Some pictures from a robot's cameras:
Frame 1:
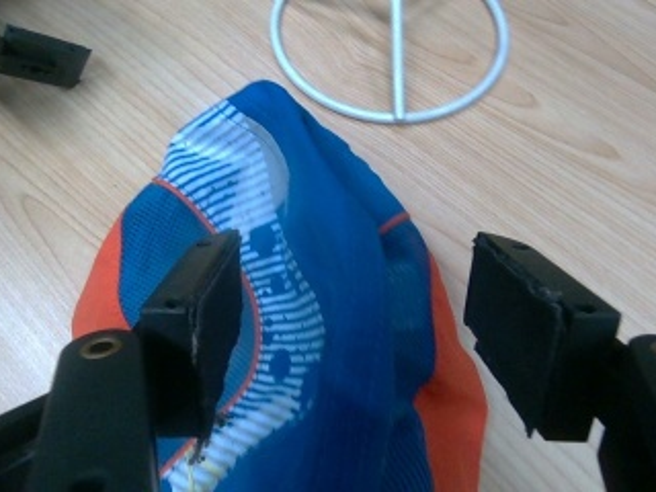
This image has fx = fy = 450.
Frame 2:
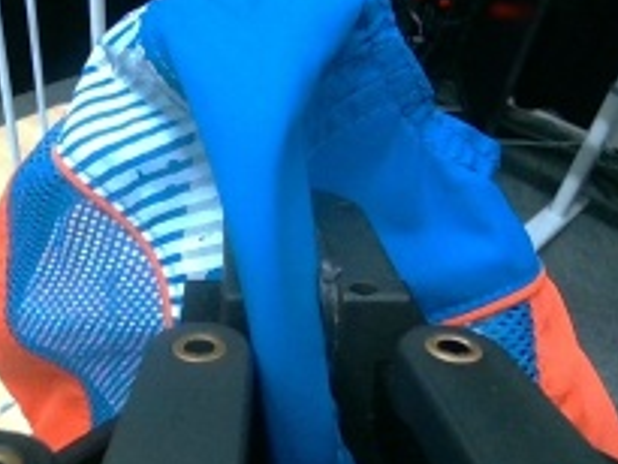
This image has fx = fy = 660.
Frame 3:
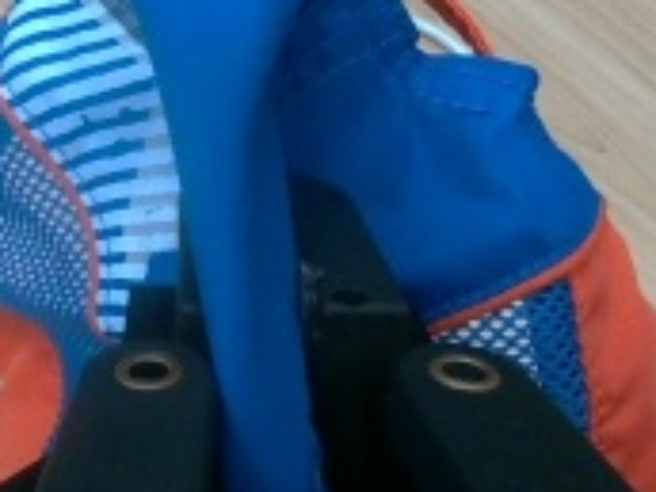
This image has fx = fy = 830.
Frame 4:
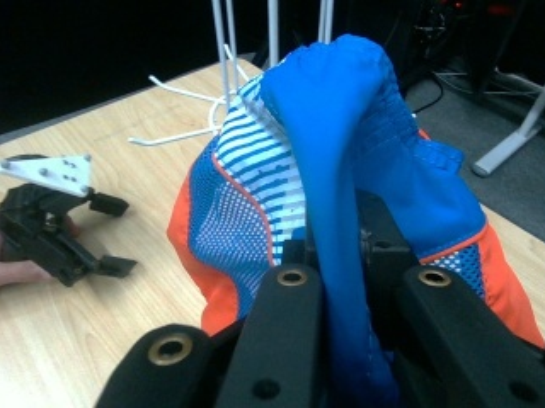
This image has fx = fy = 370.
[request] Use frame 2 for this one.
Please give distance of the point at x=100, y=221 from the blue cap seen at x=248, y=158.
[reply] As the crow flies, the point at x=100, y=221 to the blue cap seen at x=248, y=158 is 4 cm.
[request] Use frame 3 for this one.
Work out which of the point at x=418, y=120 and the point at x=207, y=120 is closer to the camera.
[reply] Of the point at x=418, y=120 and the point at x=207, y=120, the camera is closer to the point at x=207, y=120.
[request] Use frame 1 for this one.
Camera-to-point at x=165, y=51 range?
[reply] The point at x=165, y=51 has a depth from the camera of 25 cm.
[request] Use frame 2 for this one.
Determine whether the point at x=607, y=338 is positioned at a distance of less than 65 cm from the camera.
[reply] no
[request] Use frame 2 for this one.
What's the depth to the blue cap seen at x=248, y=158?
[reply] In camera coordinates, the blue cap seen at x=248, y=158 has a depth of 8 cm.
